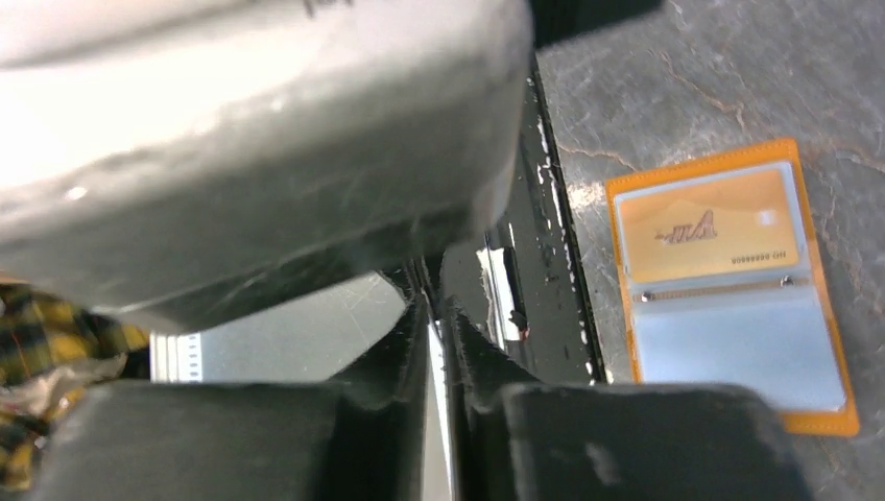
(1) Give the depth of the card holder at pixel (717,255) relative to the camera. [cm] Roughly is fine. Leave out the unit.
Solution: 26
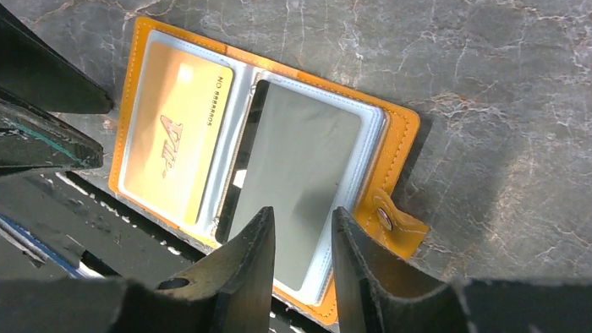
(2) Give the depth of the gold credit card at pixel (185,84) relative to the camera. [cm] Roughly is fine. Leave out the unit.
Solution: 18
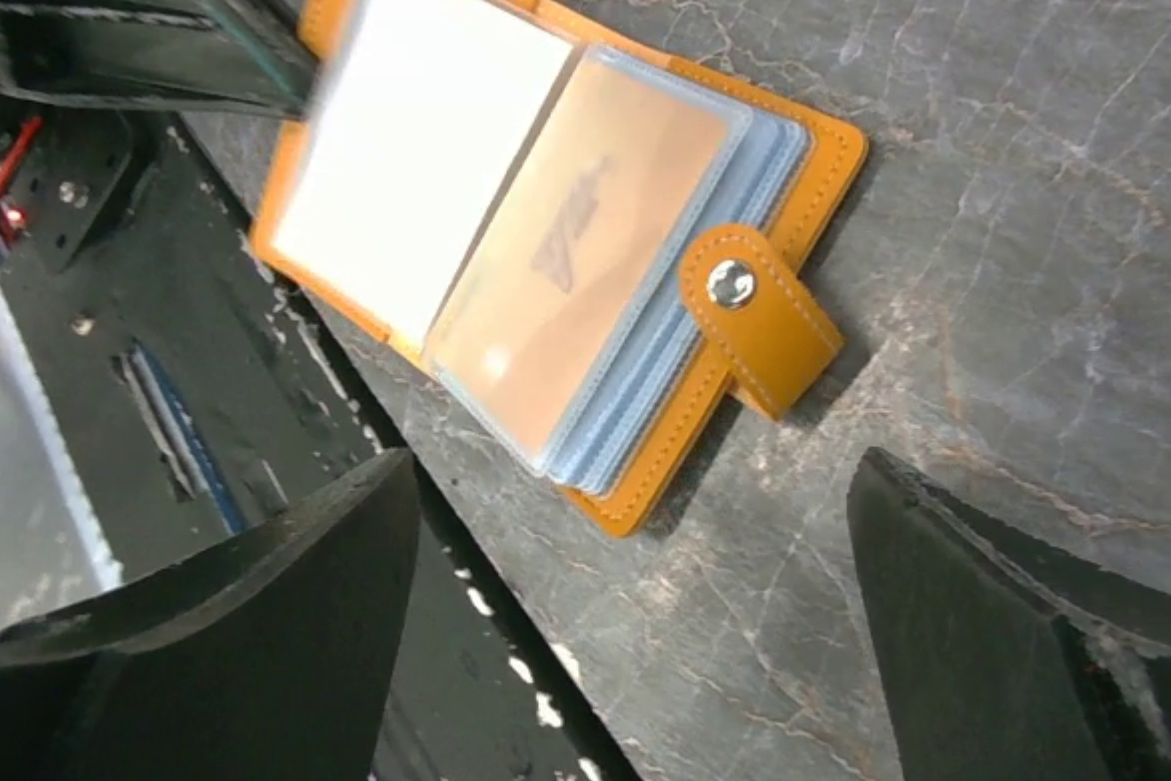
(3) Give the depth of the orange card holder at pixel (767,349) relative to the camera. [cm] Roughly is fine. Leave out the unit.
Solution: 17
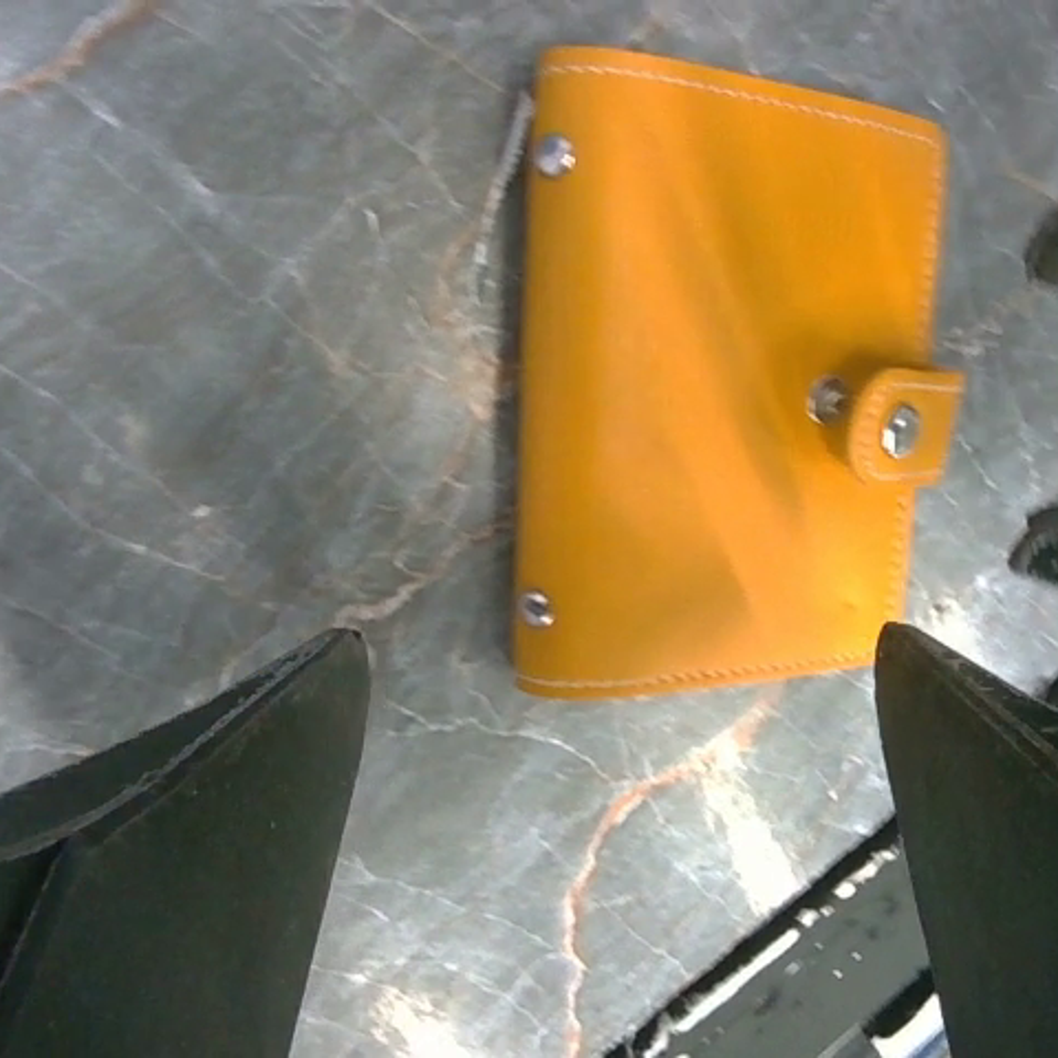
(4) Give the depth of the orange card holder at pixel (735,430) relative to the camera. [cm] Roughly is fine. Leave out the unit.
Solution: 16
